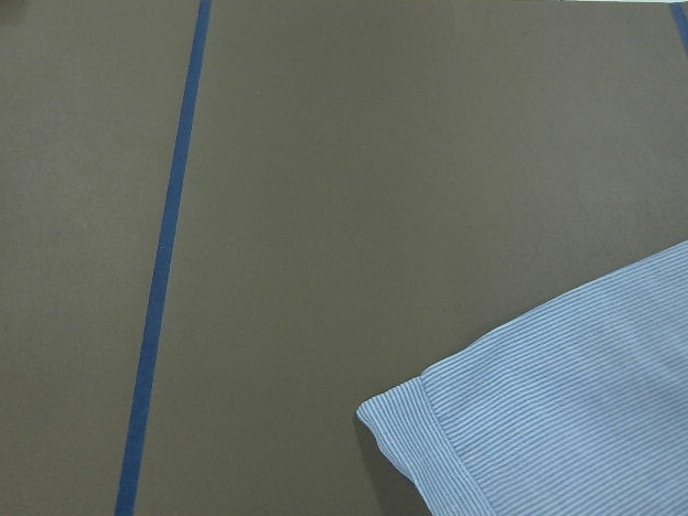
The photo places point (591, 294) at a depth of 322 millimeters.
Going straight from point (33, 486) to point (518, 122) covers 387 millimeters.
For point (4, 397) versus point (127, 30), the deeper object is point (127, 30).
